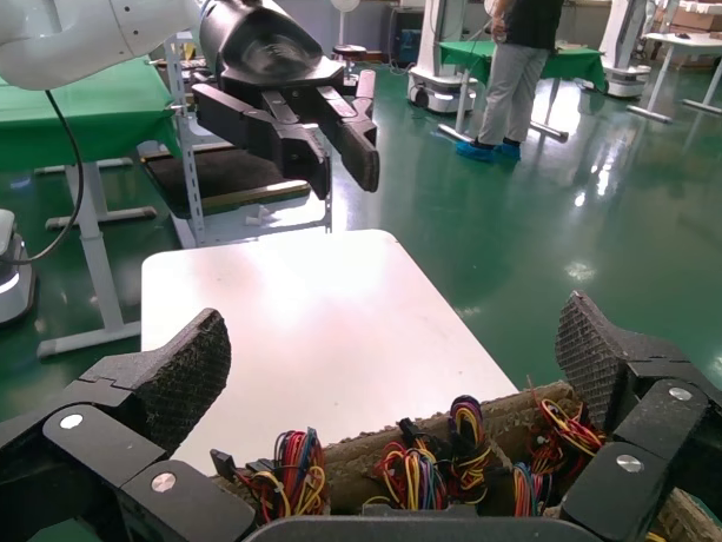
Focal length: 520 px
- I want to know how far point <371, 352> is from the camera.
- 0.88 m
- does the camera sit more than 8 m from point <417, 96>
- no
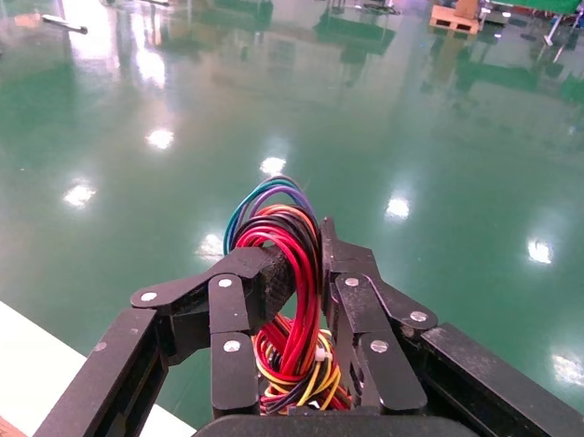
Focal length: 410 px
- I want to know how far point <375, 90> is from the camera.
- 3.23 m
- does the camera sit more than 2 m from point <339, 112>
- yes
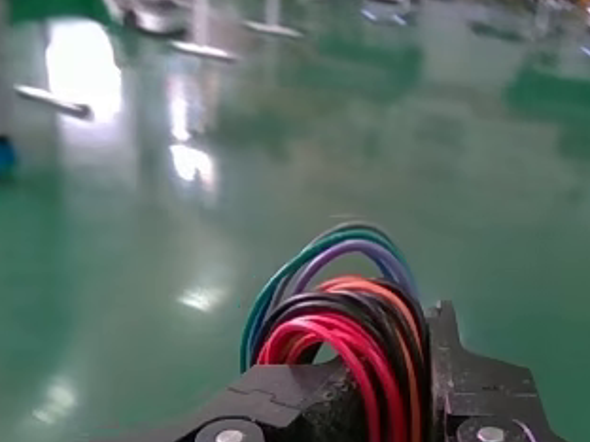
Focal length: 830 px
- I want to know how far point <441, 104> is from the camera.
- 4.61 m
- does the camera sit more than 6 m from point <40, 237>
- no
